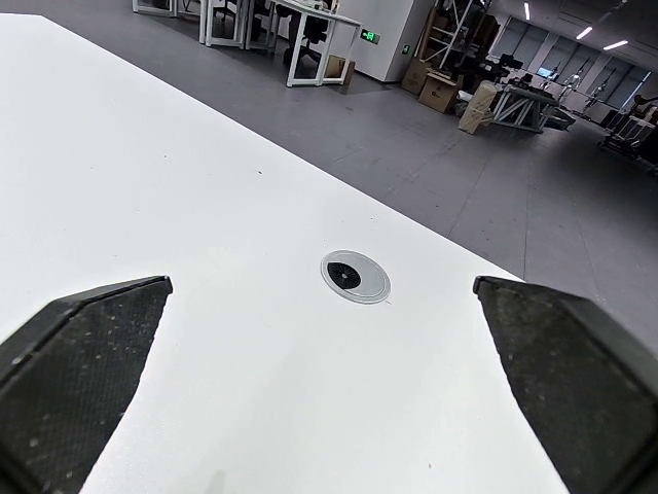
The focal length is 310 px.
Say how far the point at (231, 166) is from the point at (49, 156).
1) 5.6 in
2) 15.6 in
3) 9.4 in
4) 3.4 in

1) 5.6 in

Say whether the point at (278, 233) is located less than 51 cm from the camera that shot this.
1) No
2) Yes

2) Yes

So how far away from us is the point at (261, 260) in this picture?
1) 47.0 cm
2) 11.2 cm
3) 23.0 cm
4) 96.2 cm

3) 23.0 cm

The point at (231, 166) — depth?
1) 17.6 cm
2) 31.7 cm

2) 31.7 cm

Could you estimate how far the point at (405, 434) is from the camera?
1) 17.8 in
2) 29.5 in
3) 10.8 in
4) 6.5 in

4) 6.5 in

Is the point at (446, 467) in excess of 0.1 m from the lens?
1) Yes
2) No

1) Yes

